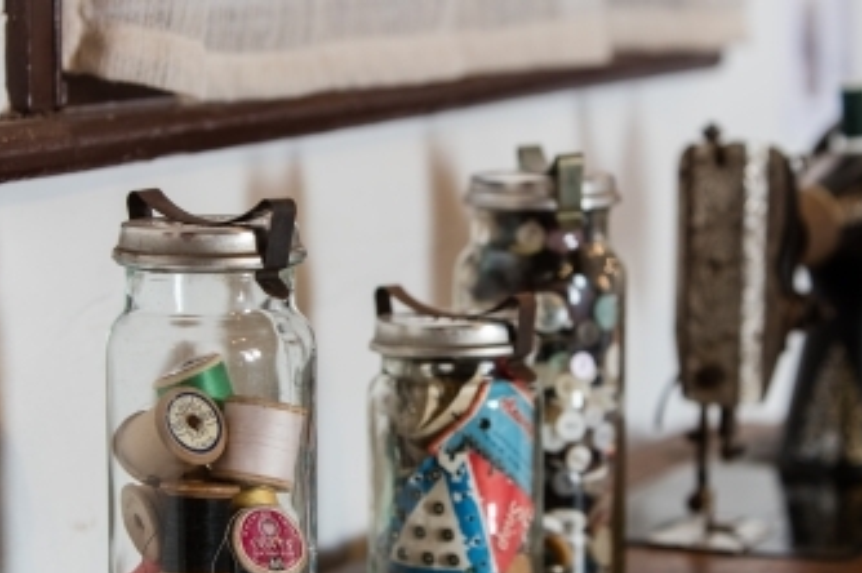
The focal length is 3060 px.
Check whether the width of the wooden thread spool at x=171, y=437 is under 0.054 m. Yes
Find the depth of the wooden thread spool at x=171, y=437. (in metres) Just the number. 1.22
What would the metal jar lid at x=194, y=246 measure tip to tip (metres)? Just the number. 0.08
Give me the longest visible dimension of the wooden thread spool at x=171, y=437. (in metres) Just the number. 0.05
